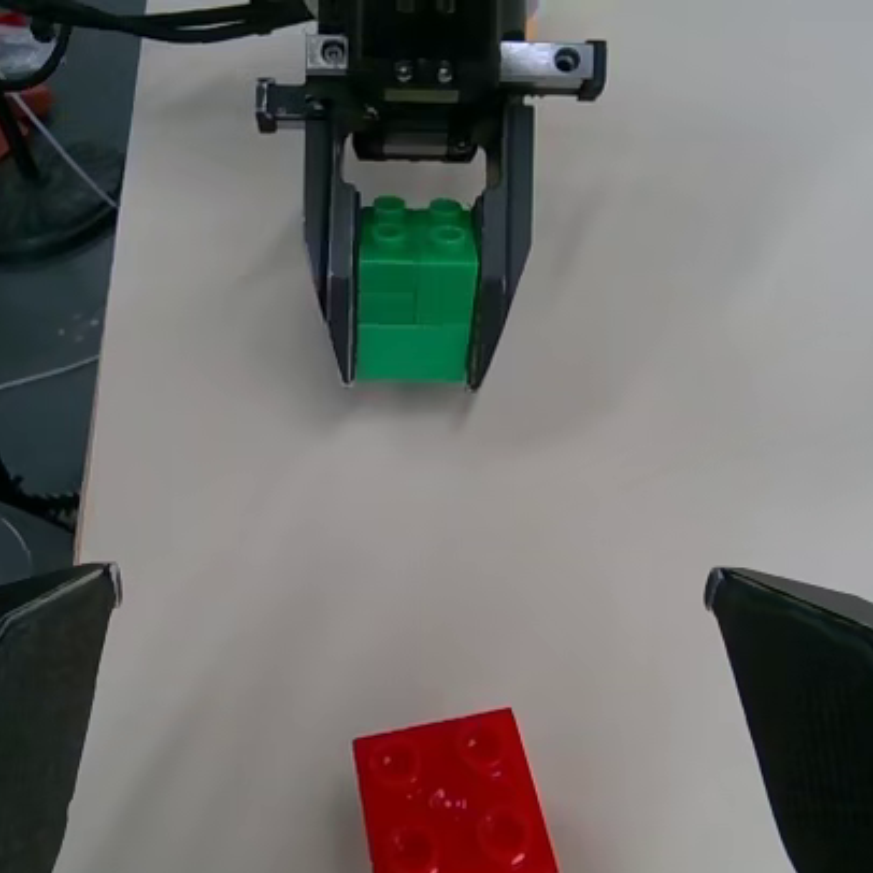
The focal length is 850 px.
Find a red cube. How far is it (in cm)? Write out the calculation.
Location: (463, 861)
Edges: (368, 846), (541, 812)
Size in pixels = sqrt((541 - 368)^2 + (846 - 812)^2) = 176 px
Physical size: about 3.0 cm
Depth = focal length * physical size / size in pixels = 850 * 3.0 / 176 = 14.5 cm
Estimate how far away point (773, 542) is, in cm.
21.1
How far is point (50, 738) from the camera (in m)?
0.080
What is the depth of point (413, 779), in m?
0.150
